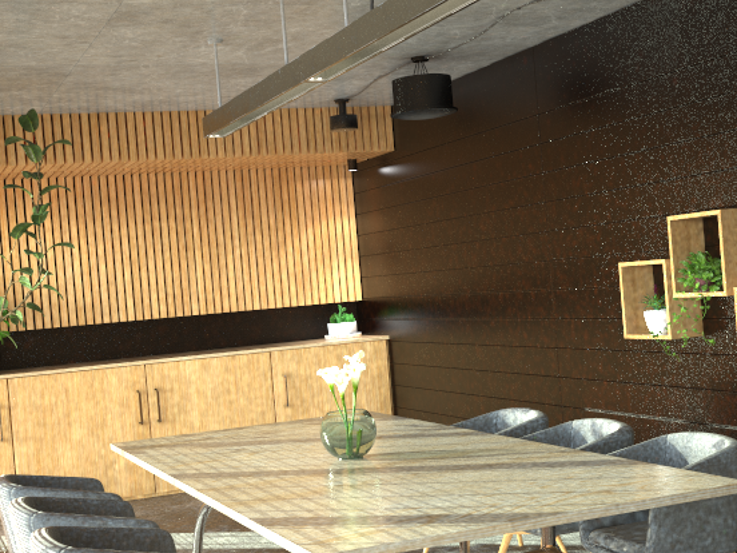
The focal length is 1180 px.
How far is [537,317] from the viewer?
916 centimetres

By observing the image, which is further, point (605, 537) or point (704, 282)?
point (704, 282)

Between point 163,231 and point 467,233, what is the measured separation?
10.7 feet

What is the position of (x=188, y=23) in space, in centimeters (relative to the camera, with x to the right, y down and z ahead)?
(-110, -154, 724)

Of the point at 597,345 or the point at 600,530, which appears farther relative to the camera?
the point at 597,345

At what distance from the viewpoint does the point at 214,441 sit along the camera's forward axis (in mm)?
7274

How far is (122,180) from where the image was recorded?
11.5 m

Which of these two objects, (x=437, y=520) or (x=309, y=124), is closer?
(x=437, y=520)

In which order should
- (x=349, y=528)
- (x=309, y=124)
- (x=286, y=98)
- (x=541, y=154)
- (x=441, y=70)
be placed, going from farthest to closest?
(x=309, y=124) > (x=441, y=70) > (x=541, y=154) > (x=286, y=98) > (x=349, y=528)

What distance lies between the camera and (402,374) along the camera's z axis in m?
11.6

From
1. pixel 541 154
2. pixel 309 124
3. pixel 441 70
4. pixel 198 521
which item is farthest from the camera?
pixel 309 124

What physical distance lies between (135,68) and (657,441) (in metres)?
4.63

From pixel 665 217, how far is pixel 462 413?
3459 mm

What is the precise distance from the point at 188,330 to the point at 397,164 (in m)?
2.70

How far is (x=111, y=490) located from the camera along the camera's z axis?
35.4ft

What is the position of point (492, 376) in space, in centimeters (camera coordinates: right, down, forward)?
(103, 83, 991)

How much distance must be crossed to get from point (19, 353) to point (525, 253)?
5087 millimetres

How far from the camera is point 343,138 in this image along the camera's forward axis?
11.2m

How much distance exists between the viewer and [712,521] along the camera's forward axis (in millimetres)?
5515

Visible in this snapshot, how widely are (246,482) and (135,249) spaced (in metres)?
6.31

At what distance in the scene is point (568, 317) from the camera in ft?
28.7

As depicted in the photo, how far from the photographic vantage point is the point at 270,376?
1140 cm

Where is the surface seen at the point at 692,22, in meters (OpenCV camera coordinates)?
(1.96, -1.54, 7.22)
